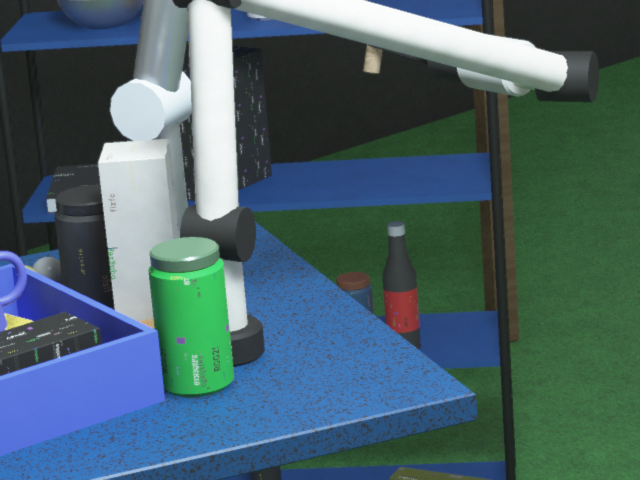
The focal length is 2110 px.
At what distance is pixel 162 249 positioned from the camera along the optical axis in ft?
6.888

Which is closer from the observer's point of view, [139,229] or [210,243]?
[210,243]

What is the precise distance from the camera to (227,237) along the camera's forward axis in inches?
84.28

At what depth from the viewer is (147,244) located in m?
2.263

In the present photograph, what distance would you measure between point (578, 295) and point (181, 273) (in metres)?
2.854

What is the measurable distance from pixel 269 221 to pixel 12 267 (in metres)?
3.218

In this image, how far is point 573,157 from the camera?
586.3 centimetres

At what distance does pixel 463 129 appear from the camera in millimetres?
6216

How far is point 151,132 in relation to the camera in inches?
95.37

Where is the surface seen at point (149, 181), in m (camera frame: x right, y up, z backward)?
(-0.181, 0.062, -2.240)

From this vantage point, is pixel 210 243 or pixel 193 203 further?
pixel 193 203

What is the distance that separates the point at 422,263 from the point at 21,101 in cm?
110.7

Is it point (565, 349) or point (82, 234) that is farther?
point (565, 349)

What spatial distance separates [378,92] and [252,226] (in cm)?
399.6

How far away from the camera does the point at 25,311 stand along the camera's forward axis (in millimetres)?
2313

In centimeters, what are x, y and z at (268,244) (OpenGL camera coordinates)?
(-6.2, -0.5, -255.5)

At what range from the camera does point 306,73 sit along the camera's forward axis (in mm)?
5951
